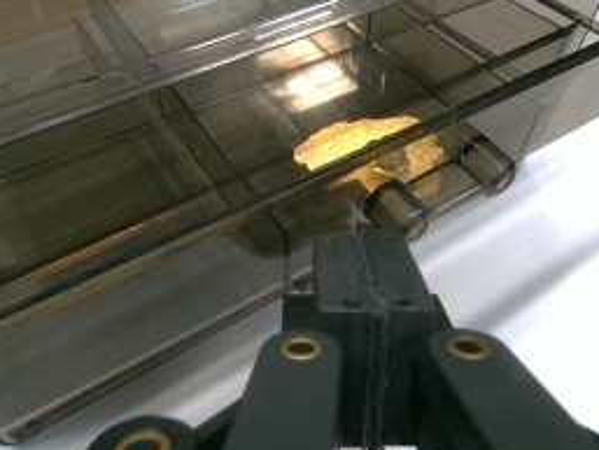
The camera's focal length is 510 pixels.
* **3D dist the spot at pixel (502,204) to the spot at pixel (329,392) (metres):** 0.183
* **Distance (the spot at pixel (66,420), the spot at pixel (586,26)) (metres):** 0.228
* **farther one between the spot at pixel (66,420) and the spot at pixel (329,392):** spot at pixel (66,420)
